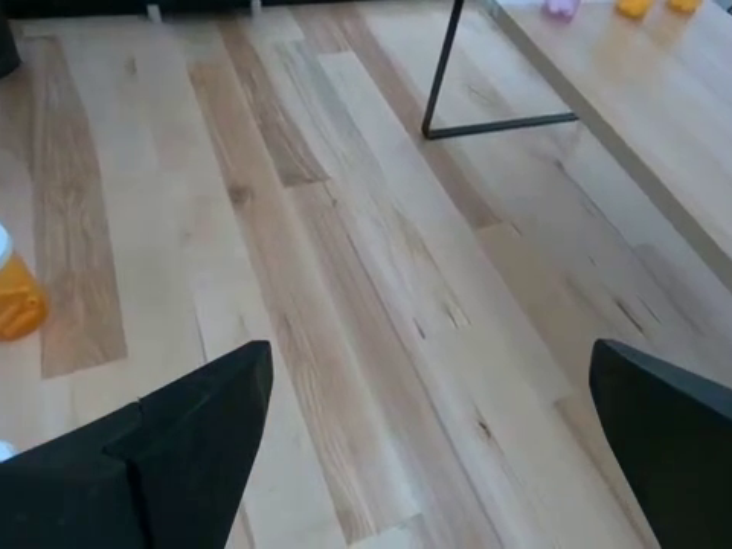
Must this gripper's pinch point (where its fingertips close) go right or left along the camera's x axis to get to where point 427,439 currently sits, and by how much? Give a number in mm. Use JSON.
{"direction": "right", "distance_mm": 22}

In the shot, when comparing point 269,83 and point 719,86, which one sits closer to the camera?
point 719,86

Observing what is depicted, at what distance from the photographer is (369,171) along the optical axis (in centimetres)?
42.9

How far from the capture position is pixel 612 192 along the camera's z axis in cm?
45.3

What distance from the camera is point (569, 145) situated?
19.25 inches

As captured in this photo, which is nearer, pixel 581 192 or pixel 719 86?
pixel 719 86

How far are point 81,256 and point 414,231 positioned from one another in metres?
0.240

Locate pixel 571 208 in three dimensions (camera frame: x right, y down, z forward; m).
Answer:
(0.184, -0.060, 0.434)

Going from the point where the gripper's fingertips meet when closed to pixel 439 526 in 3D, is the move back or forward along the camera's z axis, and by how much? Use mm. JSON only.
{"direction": "forward", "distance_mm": 159}

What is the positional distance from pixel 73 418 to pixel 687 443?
0.990 ft

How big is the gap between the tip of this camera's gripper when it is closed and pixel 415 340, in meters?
0.229

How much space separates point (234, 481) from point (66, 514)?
40 mm

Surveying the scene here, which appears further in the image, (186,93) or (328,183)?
(186,93)

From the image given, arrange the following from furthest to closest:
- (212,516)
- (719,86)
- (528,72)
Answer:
(528,72)
(719,86)
(212,516)

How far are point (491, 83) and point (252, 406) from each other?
0.530 metres

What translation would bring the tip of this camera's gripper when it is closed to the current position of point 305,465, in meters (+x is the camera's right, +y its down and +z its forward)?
(-0.049, 0.089, 0.170)

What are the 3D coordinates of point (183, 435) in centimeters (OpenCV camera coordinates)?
(-2.6, 2.3, 7.0)

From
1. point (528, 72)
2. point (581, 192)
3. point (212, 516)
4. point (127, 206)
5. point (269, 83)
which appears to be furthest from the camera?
point (528, 72)

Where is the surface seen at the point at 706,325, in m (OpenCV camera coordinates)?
(0.267, 0.040, 0.372)

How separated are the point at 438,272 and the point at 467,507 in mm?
165

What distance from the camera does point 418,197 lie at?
41.7 centimetres

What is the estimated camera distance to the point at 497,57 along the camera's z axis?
1.887 feet

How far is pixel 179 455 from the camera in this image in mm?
69

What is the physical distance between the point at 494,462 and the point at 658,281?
22.1cm

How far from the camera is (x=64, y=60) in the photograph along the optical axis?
0.470 m

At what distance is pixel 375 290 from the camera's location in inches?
14.03

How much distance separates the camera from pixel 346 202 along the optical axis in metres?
0.405
